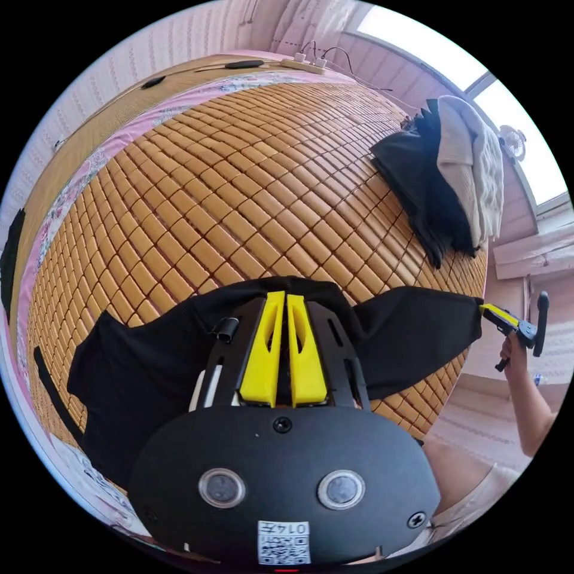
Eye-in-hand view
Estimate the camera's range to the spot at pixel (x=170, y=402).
146 millimetres

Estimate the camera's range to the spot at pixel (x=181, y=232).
176 millimetres

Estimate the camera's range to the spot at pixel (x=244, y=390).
61 millimetres

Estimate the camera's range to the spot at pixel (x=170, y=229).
174 millimetres

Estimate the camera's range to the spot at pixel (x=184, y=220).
179 millimetres

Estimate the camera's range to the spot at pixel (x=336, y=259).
210 millimetres

